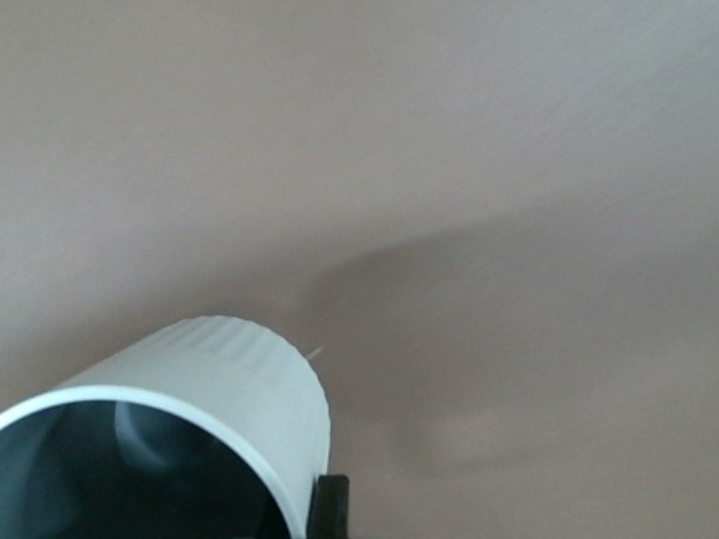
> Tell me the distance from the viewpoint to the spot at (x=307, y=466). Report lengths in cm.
roughly 15.5 centimeters
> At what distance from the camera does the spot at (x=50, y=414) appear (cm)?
roughly 18.3 centimeters
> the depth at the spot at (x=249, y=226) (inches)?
roughly 11.2 inches
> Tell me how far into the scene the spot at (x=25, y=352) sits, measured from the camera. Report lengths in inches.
roughly 11.5 inches
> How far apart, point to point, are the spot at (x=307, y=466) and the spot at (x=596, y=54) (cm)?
roughly 20.3 centimeters
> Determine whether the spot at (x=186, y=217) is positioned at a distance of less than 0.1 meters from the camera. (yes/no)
no
